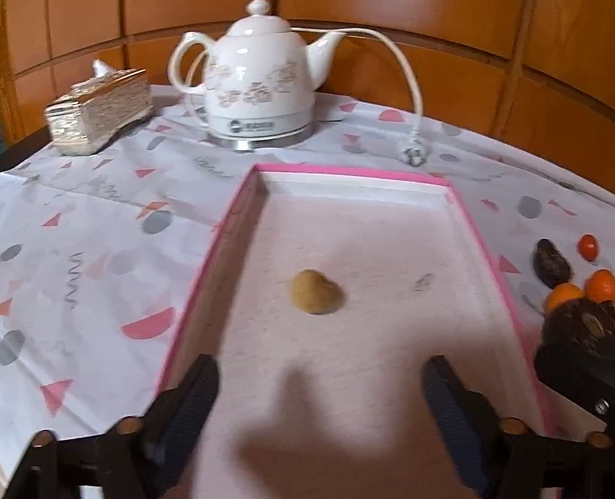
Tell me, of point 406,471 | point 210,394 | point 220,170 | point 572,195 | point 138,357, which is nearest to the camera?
point 210,394

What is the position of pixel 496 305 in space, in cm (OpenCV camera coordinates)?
(12.5, 3.5, 18.9)

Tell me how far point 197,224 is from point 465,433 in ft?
0.839

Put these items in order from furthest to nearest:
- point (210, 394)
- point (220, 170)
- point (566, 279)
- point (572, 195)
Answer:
point (572, 195) → point (220, 170) → point (566, 279) → point (210, 394)

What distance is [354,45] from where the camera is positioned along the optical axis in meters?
0.438

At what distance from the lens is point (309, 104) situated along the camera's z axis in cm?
40.9

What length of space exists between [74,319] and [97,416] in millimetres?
84

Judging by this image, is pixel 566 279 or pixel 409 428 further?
pixel 566 279

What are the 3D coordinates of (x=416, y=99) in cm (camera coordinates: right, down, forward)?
(12.7, -18.1, 34.7)

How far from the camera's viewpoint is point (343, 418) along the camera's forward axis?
0.491ft

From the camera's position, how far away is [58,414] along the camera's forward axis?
13.4 centimetres

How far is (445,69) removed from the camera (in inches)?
16.18

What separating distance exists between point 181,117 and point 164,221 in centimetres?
31.3

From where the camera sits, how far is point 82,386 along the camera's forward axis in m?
0.151

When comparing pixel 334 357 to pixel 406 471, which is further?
pixel 334 357

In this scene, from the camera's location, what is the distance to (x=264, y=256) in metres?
0.240

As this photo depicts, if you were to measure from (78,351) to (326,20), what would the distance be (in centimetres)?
53.0

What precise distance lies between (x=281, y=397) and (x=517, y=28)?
1.764 feet

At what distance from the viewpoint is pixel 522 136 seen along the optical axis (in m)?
0.420

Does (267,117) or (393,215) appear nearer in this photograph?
(393,215)

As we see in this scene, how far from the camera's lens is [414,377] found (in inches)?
6.62

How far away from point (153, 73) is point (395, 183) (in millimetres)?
606

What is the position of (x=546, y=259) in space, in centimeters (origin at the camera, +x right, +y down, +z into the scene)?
(20.8, 0.5, 23.1)
